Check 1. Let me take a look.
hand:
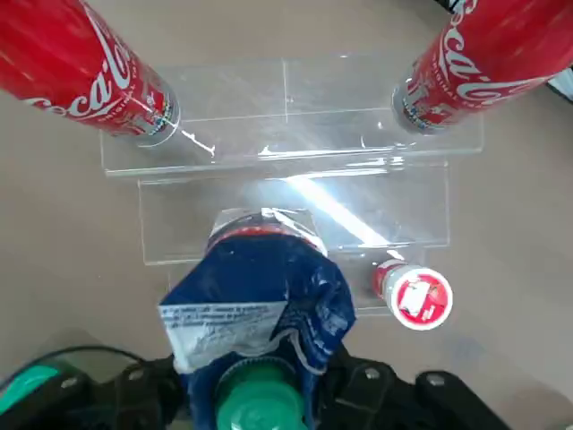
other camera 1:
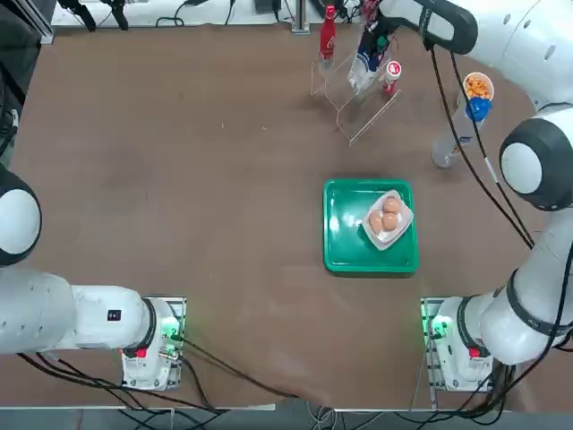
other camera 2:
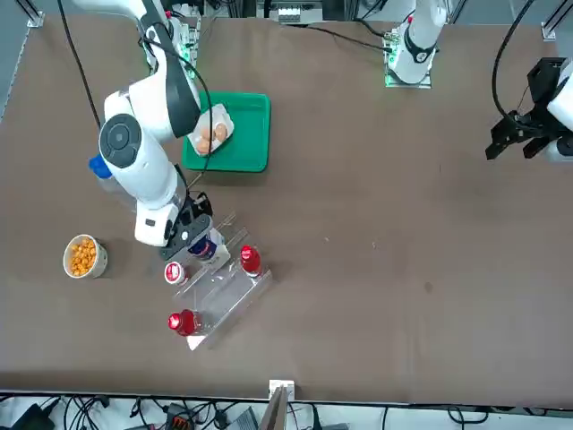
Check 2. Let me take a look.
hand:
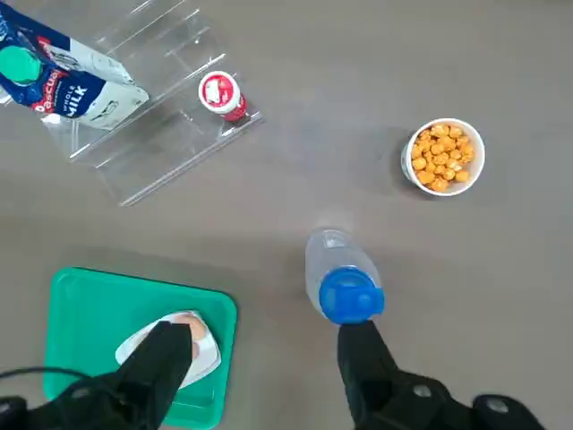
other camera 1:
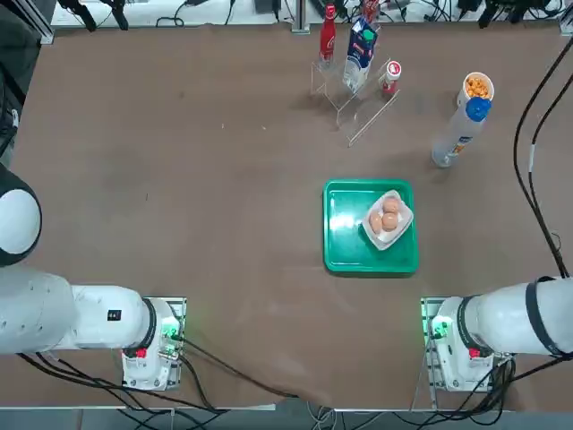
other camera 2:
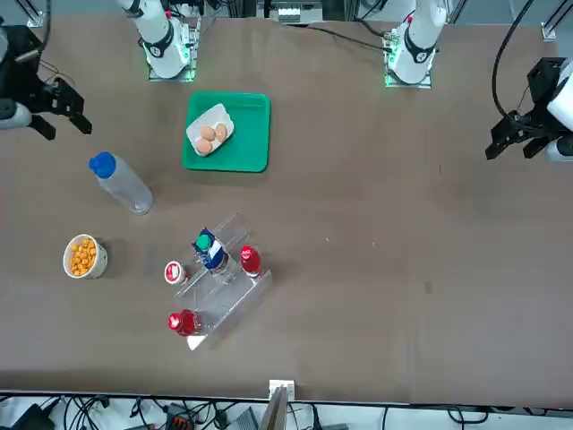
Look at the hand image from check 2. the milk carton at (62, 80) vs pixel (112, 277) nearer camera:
The milk carton at (62, 80)
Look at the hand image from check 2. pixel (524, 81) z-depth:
565 millimeters
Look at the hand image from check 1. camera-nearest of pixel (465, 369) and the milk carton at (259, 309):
The milk carton at (259, 309)
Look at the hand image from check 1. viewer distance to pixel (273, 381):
98 millimeters
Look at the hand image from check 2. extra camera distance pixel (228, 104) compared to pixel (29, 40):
151 millimeters
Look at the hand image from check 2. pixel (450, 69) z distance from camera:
567 millimeters
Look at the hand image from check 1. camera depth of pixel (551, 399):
423 millimeters
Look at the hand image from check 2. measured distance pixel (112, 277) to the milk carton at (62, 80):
373 millimeters
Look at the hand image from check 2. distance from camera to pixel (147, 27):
578 millimeters
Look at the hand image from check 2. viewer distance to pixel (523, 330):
612 millimeters
